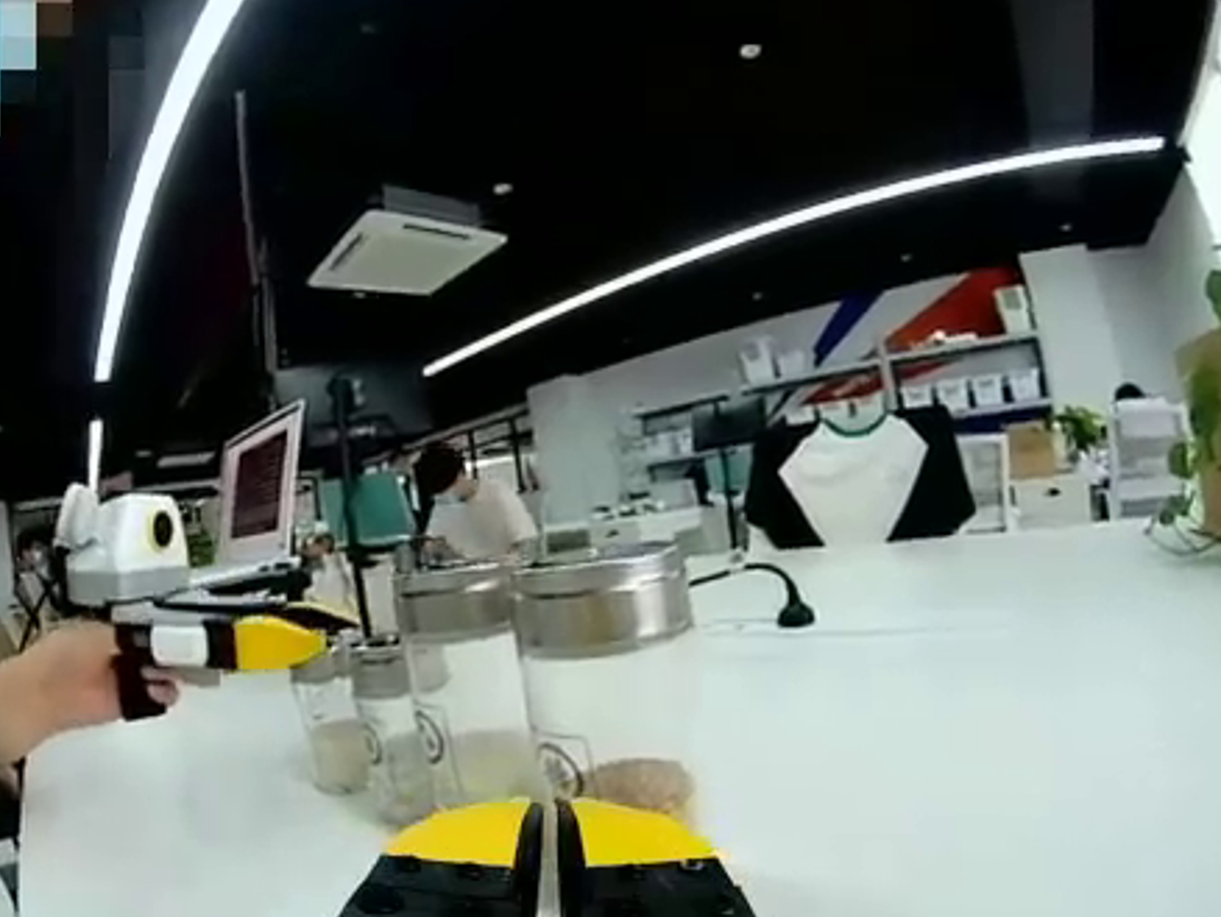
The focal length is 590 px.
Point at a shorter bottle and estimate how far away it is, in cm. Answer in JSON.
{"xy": [377, 661], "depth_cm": 24.7}
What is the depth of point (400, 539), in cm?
204.8
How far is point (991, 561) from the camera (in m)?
0.607
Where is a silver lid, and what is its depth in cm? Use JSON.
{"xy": [589, 603], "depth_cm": 15.8}
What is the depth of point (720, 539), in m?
4.196
